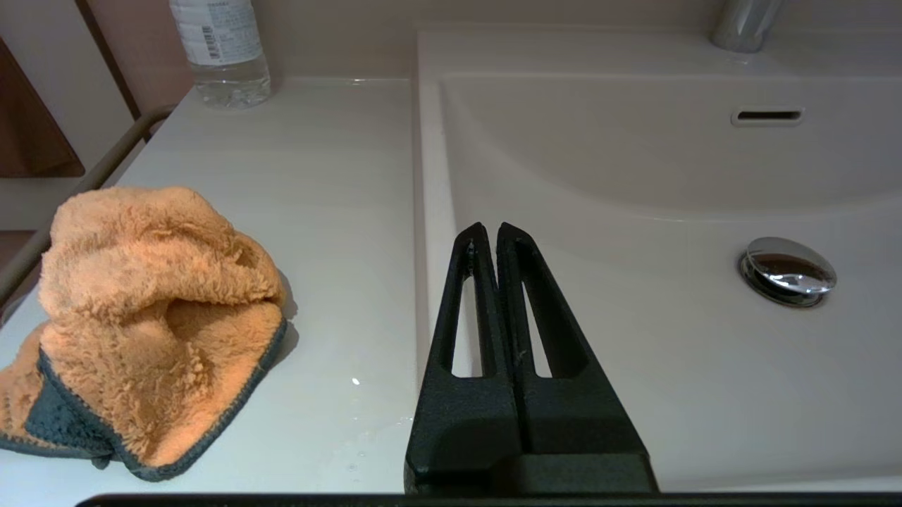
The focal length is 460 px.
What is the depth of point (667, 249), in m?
0.395
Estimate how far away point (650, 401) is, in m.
0.284
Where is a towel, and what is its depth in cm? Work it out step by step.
Position in the image: (151, 317)
Edges: (109, 459), (202, 197)
Size in the image = √((202 − 109)² + (459 − 197)²) = 278 px
True size ≈ 12.5 cm
Distance from the camera = focal length × true size ÷ size in the image = 460 × 12.5 ÷ 278 = 20.7 cm
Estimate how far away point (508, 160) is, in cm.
40.3
